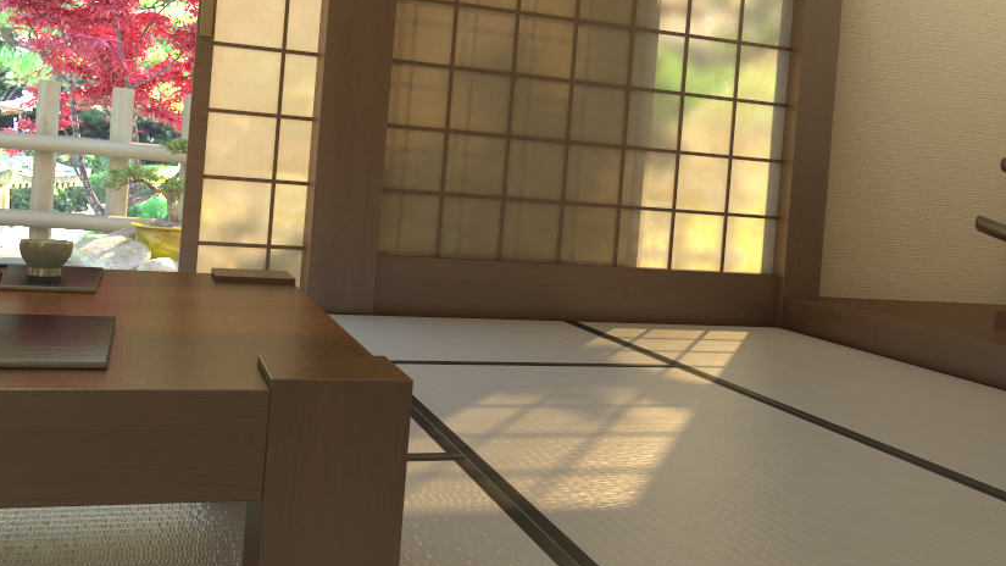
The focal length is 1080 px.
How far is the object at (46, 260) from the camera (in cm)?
163.5
